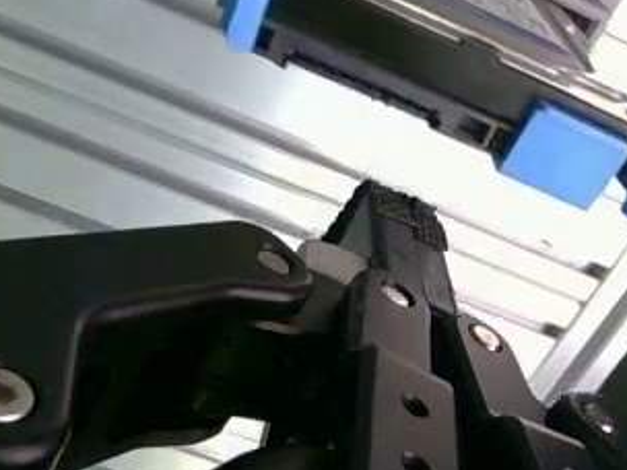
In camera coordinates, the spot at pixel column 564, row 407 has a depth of 12.0 cm.
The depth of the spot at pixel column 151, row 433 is 10.8 cm.
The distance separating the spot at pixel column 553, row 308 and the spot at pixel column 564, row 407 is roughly 30.0 cm.
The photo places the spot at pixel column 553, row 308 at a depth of 40.8 cm.
